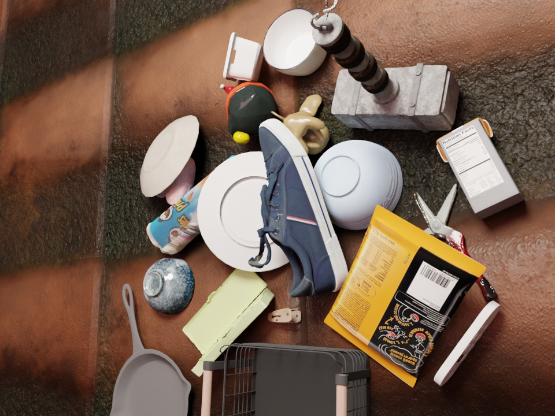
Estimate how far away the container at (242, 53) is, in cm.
97.8
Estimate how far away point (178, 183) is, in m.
1.046
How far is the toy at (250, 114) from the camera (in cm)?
97.4
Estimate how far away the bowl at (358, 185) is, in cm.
84.1
